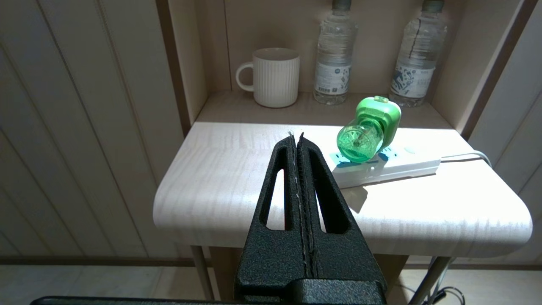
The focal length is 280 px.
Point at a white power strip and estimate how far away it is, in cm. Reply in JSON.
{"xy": [401, 162], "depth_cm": 36.2}
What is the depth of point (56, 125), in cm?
73.7
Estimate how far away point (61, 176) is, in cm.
85.3
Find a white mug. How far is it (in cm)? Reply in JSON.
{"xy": [273, 64], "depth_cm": 49.3}
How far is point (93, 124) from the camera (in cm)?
72.4
